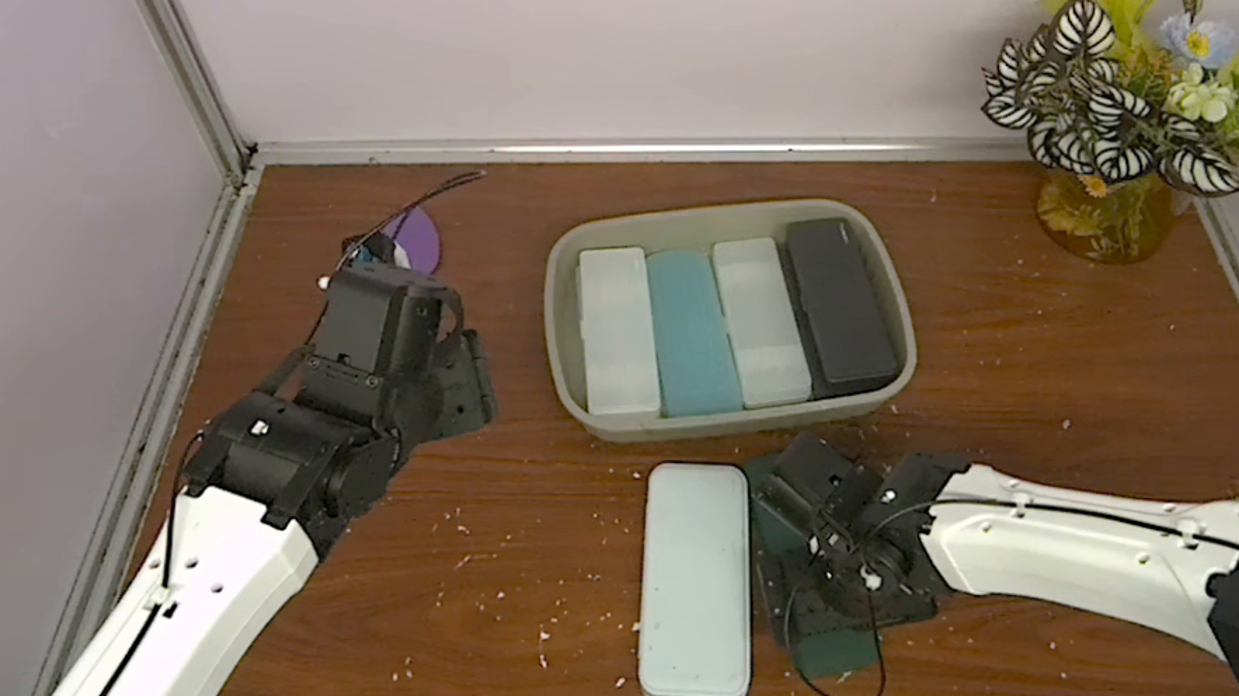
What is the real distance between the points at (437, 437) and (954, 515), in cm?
34.1
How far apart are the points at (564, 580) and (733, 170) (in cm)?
53.2
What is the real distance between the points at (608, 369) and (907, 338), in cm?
29.3
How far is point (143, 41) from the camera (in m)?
1.09
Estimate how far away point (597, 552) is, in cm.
91.7
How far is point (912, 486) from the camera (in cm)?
64.6
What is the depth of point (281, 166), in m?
1.24
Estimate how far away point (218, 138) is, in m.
1.22
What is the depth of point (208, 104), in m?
1.18
